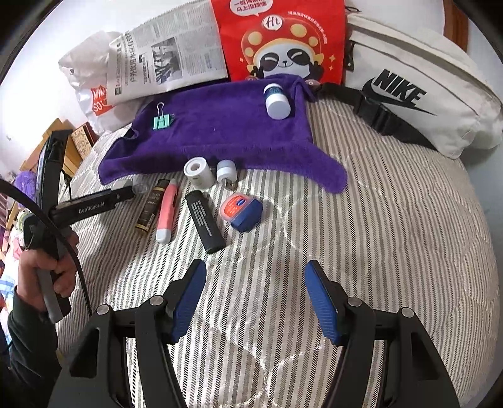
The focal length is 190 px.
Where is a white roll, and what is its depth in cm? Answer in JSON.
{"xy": [196, 169], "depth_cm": 21.7}
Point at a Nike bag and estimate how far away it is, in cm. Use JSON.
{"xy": [393, 78], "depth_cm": 19.4}
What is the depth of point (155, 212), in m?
0.22
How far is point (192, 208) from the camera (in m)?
0.20
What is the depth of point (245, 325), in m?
0.14
